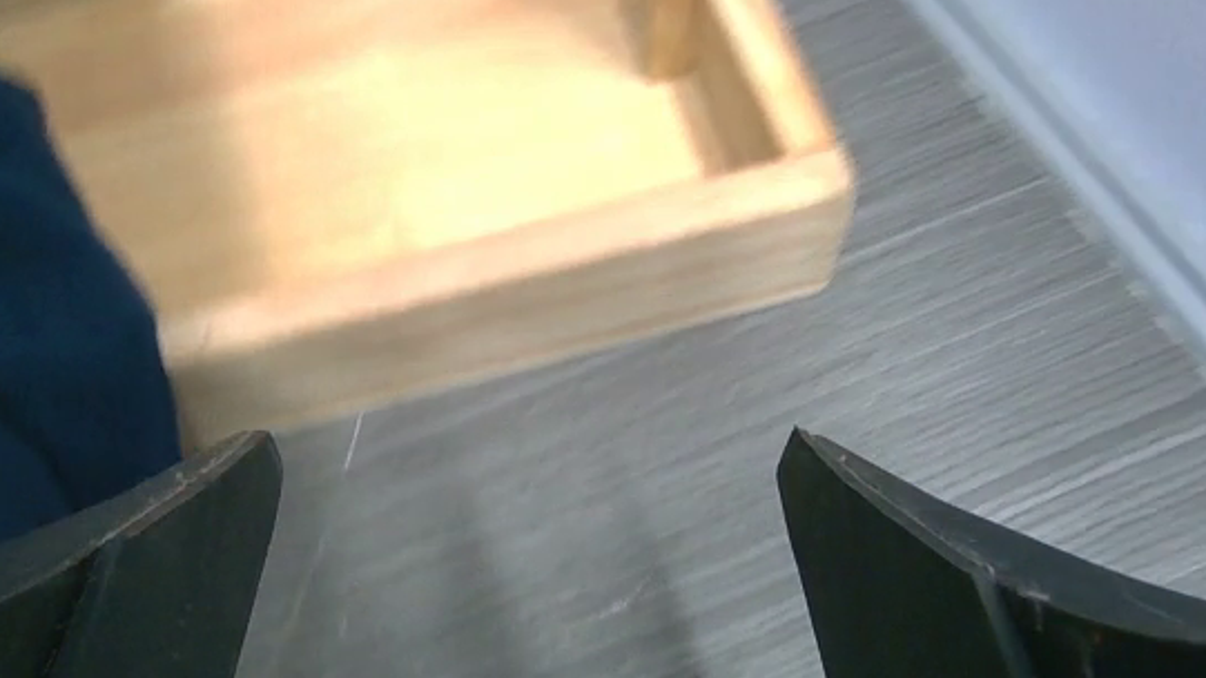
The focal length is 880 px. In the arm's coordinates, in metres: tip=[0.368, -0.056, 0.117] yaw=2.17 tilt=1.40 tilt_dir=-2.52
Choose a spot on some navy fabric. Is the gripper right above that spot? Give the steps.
Navy fabric: pixel (3, 393)
Where the gripper would land: (581, 604)
Gap right in the picture ≈ -0.124 m
Gap up in the picture ≈ 0.030 m
Picture right, in the arm's axes = (cos(yaw), sin(yaw)) = (cos(2.17), sin(2.17)) = (-0.564, 0.826)
Picture up, in the arm's axes = (-sin(yaw), cos(yaw)) = (-0.826, -0.564)
Move = gap right × picture right + gap up × picture up = -0.124 × (-0.564, 0.826) + 0.030 × (-0.826, -0.564) = (0.045, -0.119) m
Target = tip + move = (0.368, -0.056) + (0.045, -0.119) = (0.413, -0.175) m
Length of the move = √(0.045² + (-0.119)²) = 0.127 m
Lined up (within 0.02 m)? 0.127 ≥ 0.02, so no
